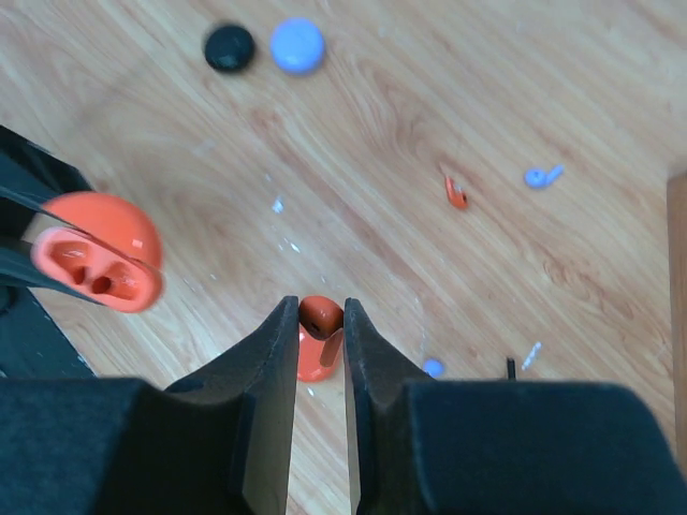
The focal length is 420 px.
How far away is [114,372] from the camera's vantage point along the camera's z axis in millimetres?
374

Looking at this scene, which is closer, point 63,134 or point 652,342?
point 652,342

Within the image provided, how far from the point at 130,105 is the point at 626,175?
463 millimetres

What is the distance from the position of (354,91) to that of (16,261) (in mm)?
307

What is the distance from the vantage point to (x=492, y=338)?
1.149 feet

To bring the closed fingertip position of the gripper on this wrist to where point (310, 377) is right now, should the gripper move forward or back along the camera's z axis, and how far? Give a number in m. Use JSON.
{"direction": "forward", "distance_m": 0.191}

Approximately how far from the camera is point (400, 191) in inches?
14.68

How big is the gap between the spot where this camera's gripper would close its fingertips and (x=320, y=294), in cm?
21.9

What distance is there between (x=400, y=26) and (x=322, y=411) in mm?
360

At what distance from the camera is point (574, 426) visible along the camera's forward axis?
32 millimetres

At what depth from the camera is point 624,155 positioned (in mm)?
360

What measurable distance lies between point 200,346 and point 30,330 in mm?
165

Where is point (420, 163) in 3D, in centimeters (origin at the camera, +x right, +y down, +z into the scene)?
(7.2, -8.2, 37.5)

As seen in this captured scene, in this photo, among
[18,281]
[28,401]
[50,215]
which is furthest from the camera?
[18,281]

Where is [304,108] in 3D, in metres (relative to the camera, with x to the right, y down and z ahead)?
(-0.034, -0.137, 0.391)

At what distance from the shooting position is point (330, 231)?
374mm

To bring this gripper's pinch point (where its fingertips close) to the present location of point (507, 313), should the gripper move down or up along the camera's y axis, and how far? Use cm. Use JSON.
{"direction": "down", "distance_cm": 3.0}

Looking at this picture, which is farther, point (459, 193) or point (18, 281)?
point (459, 193)

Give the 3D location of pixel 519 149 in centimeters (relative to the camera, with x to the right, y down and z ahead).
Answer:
(15.8, -9.3, 36.8)

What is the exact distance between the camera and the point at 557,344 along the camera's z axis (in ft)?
1.132

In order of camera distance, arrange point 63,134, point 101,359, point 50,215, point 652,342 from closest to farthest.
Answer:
point 50,215, point 652,342, point 101,359, point 63,134

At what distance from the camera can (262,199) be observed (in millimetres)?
383

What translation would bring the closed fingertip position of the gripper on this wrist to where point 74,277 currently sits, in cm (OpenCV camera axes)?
(-9.7, -1.1, 1.2)

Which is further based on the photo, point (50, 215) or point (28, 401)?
point (50, 215)

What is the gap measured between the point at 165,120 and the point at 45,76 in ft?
0.463

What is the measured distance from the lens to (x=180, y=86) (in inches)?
15.94

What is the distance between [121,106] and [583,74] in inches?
17.16
